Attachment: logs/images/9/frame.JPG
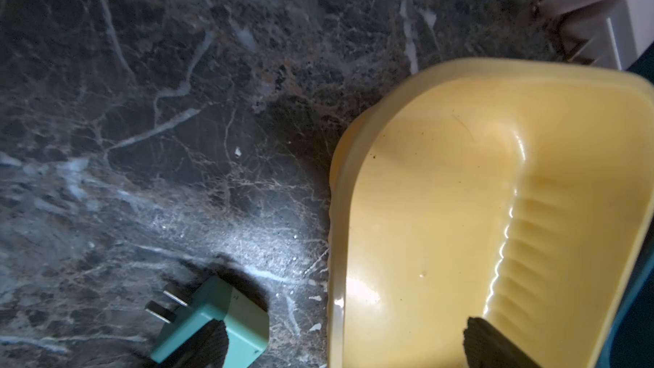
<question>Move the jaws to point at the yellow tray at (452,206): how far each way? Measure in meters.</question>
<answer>right by 0.075 meters and up by 0.004 meters</answer>
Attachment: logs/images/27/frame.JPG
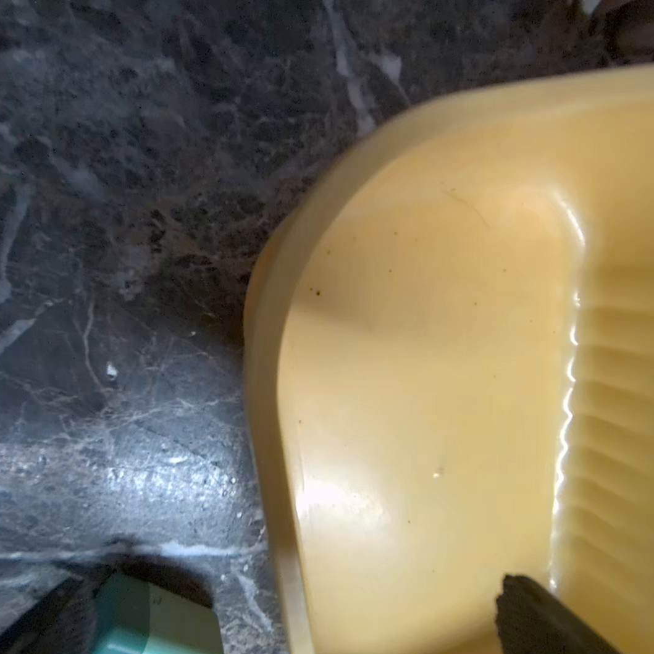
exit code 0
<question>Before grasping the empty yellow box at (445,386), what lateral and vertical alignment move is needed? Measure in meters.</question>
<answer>right by 0.061 meters and up by 0.005 meters</answer>
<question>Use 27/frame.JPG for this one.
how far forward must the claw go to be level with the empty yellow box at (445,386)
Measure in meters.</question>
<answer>0.081 meters</answer>
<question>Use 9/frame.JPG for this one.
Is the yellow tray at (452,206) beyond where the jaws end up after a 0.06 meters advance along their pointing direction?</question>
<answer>yes</answer>
